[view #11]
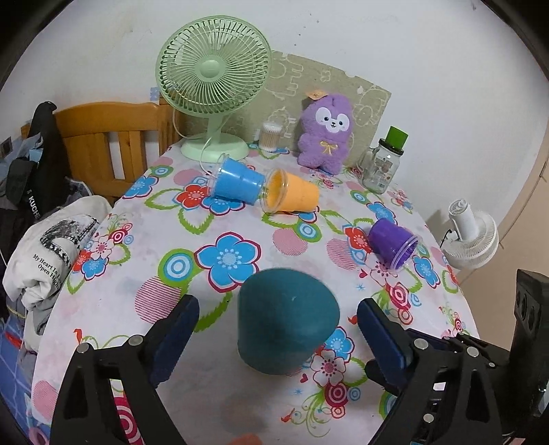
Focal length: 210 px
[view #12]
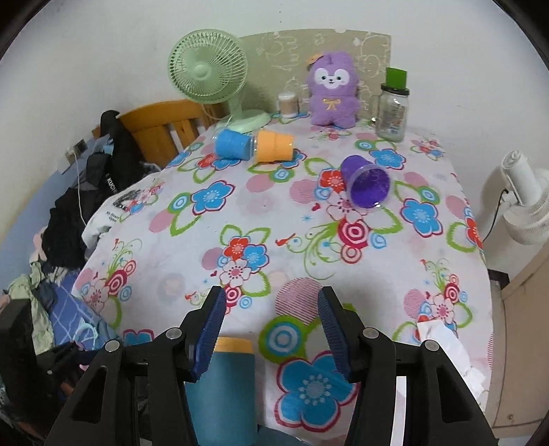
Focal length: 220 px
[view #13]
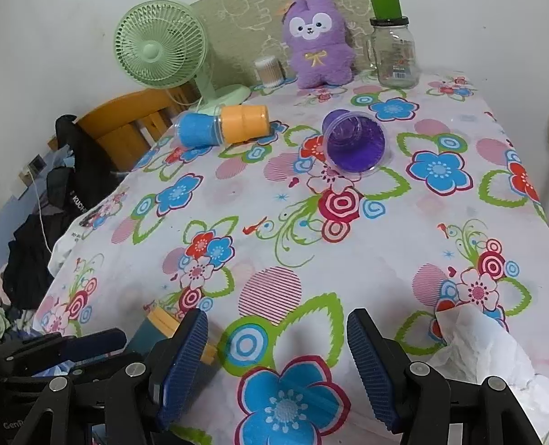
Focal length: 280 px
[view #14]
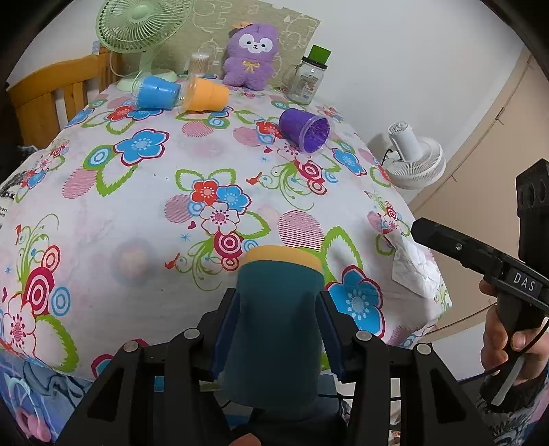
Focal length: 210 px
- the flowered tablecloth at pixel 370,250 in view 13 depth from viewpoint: 24.2 centimeters
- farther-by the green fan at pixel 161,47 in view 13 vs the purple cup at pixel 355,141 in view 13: 10.6 centimeters
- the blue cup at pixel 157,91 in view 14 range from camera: 25.9 centimeters
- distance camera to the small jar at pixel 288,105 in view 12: 59.0 centimeters
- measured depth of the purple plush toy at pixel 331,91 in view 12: 46.8 centimeters
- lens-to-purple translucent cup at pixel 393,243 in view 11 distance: 29.6 centimeters
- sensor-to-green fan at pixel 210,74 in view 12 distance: 41.3 centimeters
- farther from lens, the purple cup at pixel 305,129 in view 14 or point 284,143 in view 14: point 284,143 in view 14
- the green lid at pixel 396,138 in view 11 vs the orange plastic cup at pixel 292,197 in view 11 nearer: the orange plastic cup
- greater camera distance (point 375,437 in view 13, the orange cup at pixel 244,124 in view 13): the orange cup at pixel 244,124 in view 13
